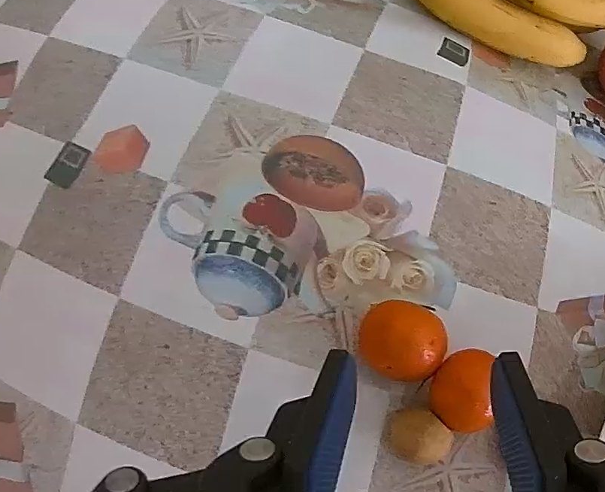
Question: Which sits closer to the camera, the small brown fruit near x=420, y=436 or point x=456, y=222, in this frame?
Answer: The small brown fruit near x=420, y=436 is in front.

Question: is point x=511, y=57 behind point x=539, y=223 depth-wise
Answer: yep

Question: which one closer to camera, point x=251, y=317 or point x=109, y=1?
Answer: It's point x=251, y=317.

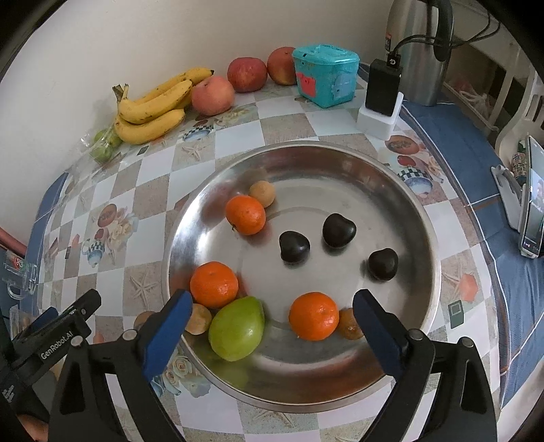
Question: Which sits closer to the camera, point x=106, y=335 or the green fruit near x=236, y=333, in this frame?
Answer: The green fruit near x=236, y=333 is in front.

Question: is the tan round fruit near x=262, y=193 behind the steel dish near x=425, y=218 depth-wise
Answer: yep

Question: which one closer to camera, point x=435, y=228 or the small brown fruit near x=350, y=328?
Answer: It's the small brown fruit near x=350, y=328.

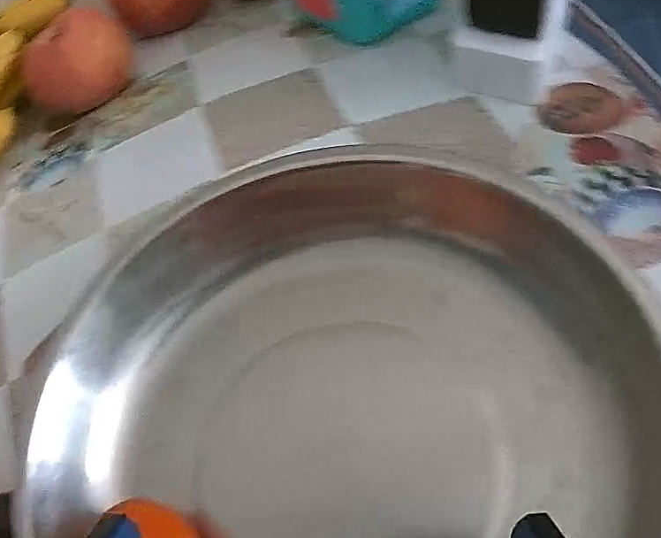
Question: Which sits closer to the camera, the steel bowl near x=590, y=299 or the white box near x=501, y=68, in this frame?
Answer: The steel bowl is in front.

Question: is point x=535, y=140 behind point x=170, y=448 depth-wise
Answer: yep

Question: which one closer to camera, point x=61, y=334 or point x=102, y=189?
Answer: It's point x=61, y=334.

